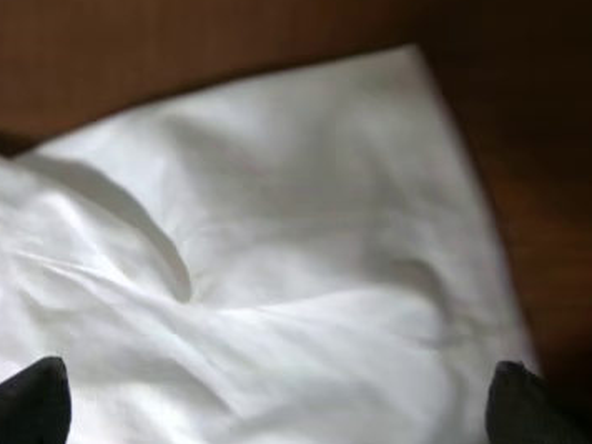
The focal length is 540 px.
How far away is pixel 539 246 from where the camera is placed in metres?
0.15

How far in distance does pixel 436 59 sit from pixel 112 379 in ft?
0.49

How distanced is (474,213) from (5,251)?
0.16 meters

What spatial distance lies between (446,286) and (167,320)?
0.09 meters

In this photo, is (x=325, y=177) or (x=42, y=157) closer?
(x=325, y=177)

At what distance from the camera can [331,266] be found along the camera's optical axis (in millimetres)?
164

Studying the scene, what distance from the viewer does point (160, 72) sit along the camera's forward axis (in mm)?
170

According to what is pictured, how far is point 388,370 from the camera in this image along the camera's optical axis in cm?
16.3

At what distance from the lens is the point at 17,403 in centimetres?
7.7

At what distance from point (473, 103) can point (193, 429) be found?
13.6cm

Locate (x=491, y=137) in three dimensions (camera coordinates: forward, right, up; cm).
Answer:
(14.9, 5.4, 2.3)

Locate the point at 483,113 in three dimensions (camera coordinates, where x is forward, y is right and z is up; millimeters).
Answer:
(149, 51, 30)

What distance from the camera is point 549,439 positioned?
0.08m

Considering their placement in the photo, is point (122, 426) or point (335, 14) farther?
point (122, 426)

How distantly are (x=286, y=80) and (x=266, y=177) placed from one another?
0.097ft

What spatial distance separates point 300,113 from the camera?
0.529 feet

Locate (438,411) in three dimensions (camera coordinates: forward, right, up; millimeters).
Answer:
(161, 42, -56)

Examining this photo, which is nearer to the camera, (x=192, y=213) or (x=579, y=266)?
(x=579, y=266)

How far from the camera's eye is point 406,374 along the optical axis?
0.16 m

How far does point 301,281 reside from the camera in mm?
167

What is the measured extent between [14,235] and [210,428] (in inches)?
3.83
